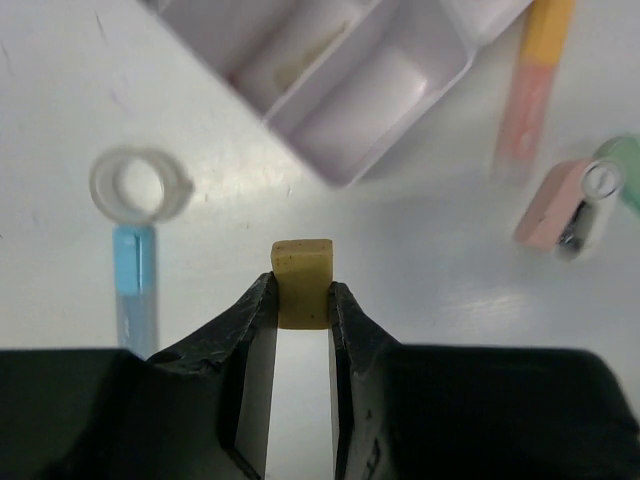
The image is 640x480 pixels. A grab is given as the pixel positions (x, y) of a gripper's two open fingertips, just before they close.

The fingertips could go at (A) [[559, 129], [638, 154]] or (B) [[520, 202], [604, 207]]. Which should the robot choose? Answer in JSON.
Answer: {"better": "B", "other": "slips"}

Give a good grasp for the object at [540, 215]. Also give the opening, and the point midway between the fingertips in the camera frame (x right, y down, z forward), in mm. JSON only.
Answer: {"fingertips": [[525, 256], [592, 150]], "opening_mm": 79, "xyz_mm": [156, -25, 255]}

